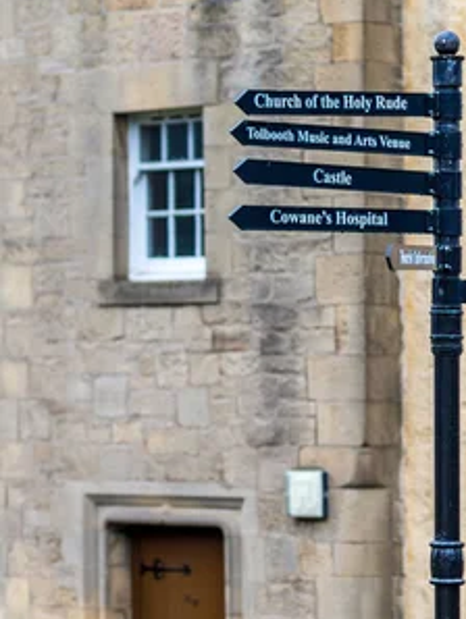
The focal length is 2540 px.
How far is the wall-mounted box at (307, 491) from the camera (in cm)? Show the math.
Edges: (307, 468), (307, 521)
Real size ~ 32.4 cm
Size in the image = 521 - 468 = 53 px
Depth = focal length * real size / size in the image = 2540 * 32.4 / 53 = 1552.8 cm
